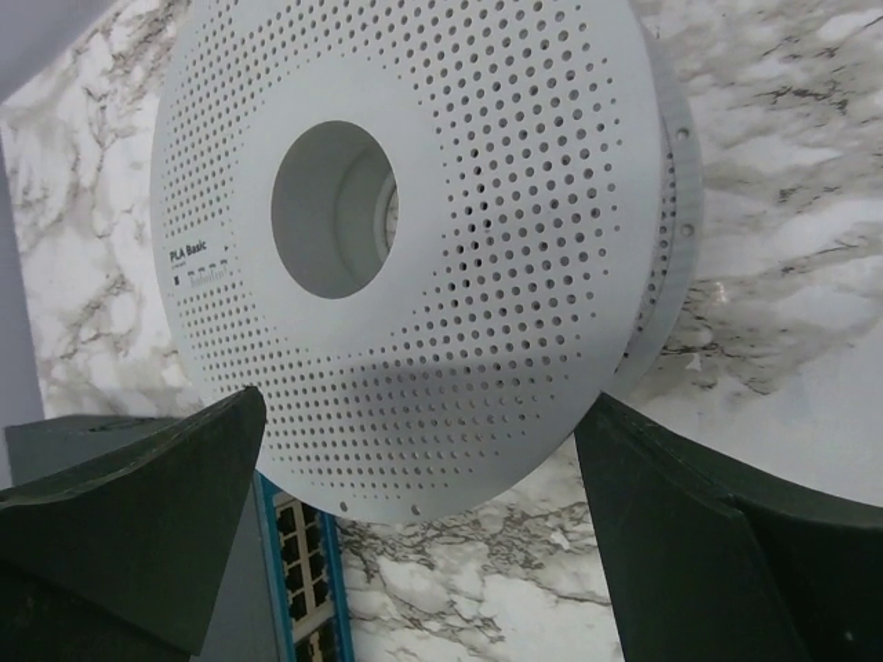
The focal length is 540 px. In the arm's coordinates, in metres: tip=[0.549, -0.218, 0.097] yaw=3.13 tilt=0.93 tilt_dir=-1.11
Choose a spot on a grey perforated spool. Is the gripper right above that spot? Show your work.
Grey perforated spool: pixel (424, 371)
Where the gripper would land: (432, 402)
Gap right in the image ≈ -0.003 m
Gap up in the image ≈ 0.009 m
Image right, in the arm's axes = (cos(yaw), sin(yaw)) = (cos(3.13), sin(3.13)) = (-1.000, 0.012)
Image up, in the arm's axes = (-sin(yaw), cos(yaw)) = (-0.012, -1.000)
Move = gap right × image right + gap up × image up = -0.003 × (-1.000, 0.012) + 0.009 × (-0.012, -1.000) = (0.003, -0.009) m
Target = tip + move = (0.549, -0.218) + (0.003, -0.009) = (0.552, -0.227) m
Length of the move = √(0.003² + (-0.009)²) = 0.009 m
Lined up (within 0.02 m)? 0.009 < 0.02, so yes
